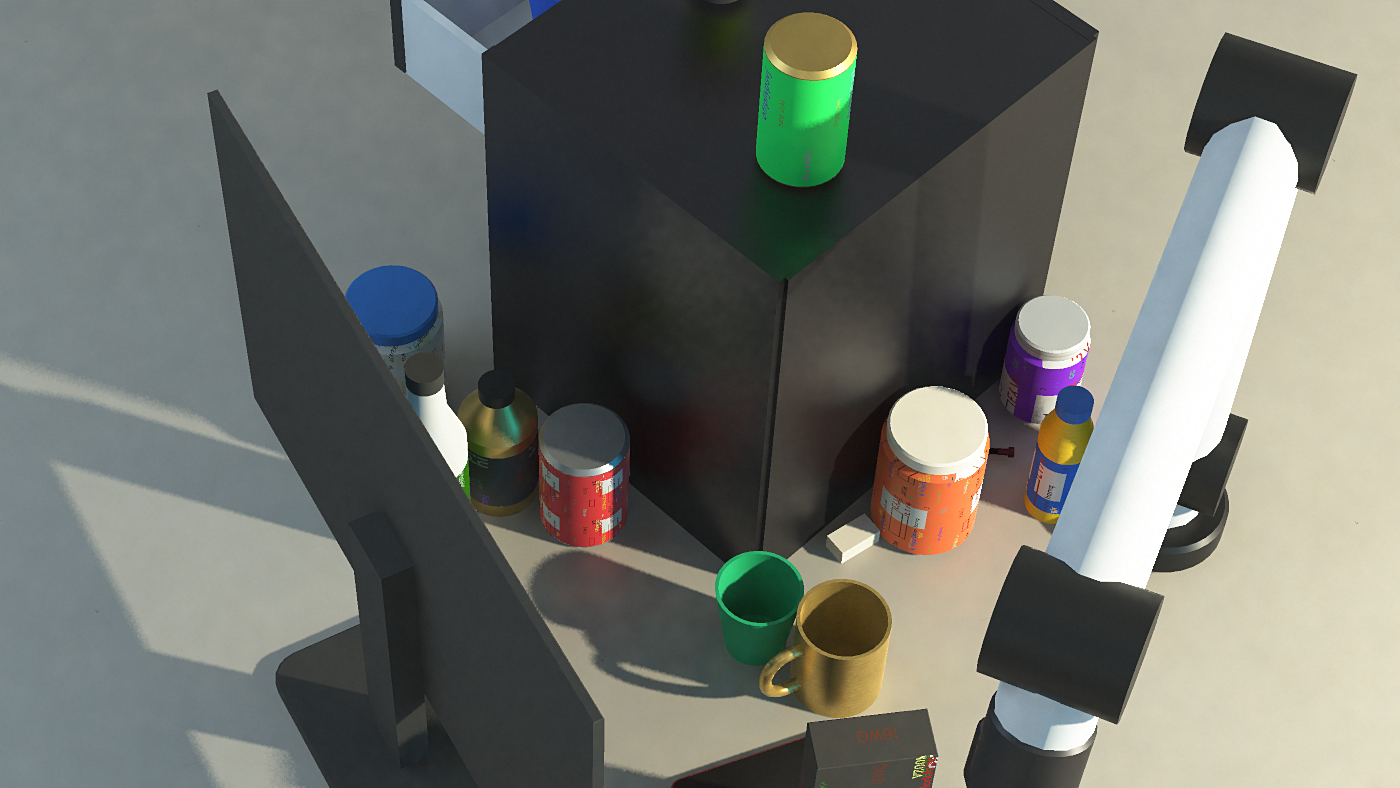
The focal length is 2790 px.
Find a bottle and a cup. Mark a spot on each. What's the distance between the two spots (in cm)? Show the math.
Bottle: pixel (501, 445), depth ~ 225.9 cm
Cup: pixel (757, 605), depth ~ 227.6 cm
Difference across the image ~ 24.6 cm
Depth difference = 227.6 - 225.9 = 1.7 cm
Distance = sqrt(difference across the image**2 + depth difference**2) = sqrt(24.6**2 + 1.7**2) = 24.7 cm
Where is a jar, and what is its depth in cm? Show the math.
Location: (1043, 355)
Edges: (1033, 422), (1058, 296)
Size in pixels = sqrt((1058 - 1033)**2 + (422 - 296)**2) = 128 px
Real size ~ 11.4 cm
Depth = focal length * real size / size in pixels = 2790 * 11.4 / 128 = 248.5 cm
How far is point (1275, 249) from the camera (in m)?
2.005
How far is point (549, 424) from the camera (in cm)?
226.1
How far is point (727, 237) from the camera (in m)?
2.013
